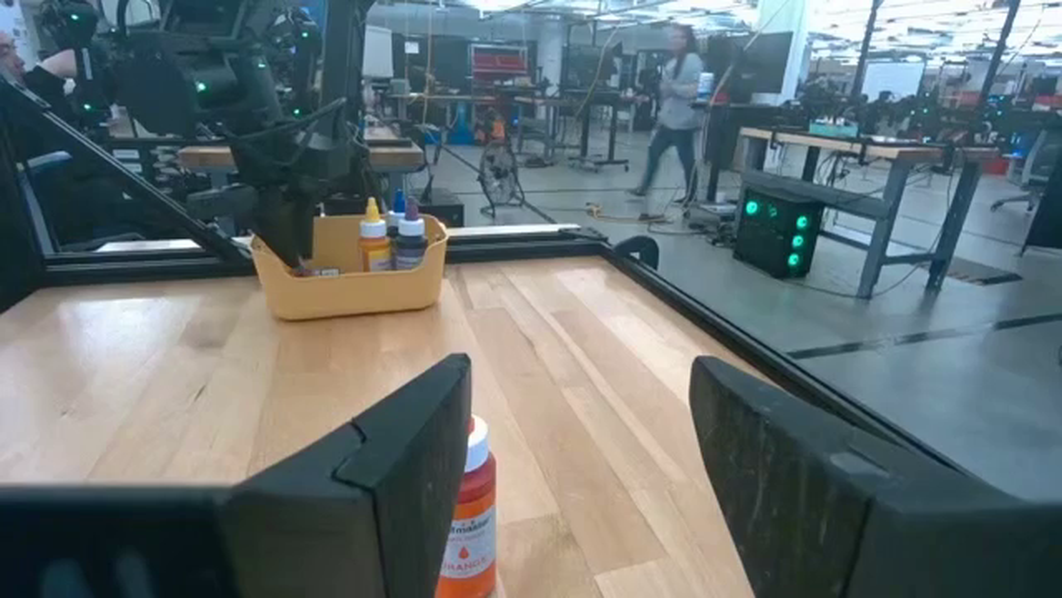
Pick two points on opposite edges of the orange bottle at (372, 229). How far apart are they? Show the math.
Real size ≈ 7.9 cm
Opposite edges: (368, 198), (378, 270)
Size in pixels = sqrt((378 - 368)^2 + (270 - 198)^2) = 73 px
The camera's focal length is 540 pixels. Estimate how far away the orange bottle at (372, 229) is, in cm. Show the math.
Depth = focal length * real size / size in pixels = 540 * 7.9 / 73 = 58.4 cm
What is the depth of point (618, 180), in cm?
491.7
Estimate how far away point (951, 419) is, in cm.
200.2
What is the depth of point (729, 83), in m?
3.776
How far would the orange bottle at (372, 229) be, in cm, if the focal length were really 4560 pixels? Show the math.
Depth = focal length * real size / size in pixels = 4560 * 7.9 / 73 = 493.5 cm
